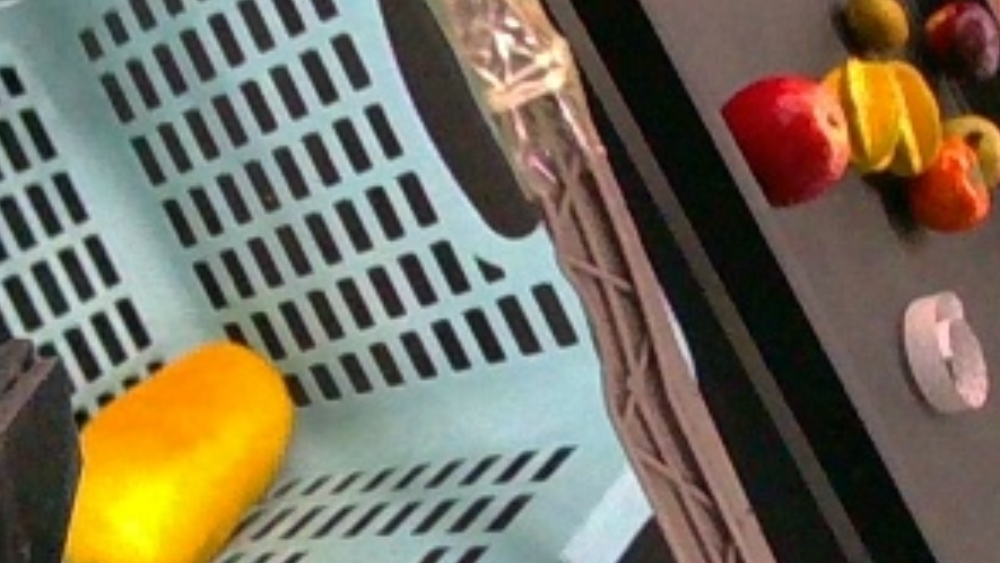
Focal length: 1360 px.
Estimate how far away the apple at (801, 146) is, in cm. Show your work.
Real size ≈ 9.1 cm
Opposite edges: (767, 78), (823, 190)
Size in pixels = √((823 − 767)² + (190 − 78)²) = 125 px
Distance from the camera = focal length × real size / size in pixels = 1360 × 9.1 / 125 = 99.0 cm
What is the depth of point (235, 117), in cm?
52.3
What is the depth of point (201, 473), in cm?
46.6
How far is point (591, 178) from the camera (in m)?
0.233
